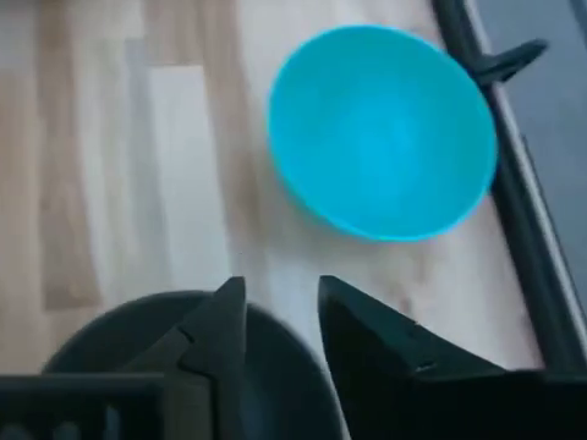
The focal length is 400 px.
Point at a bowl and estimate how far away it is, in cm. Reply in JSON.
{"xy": [382, 124], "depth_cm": 30.5}
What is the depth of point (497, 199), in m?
0.331
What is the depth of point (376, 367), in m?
0.071
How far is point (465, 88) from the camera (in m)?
0.266
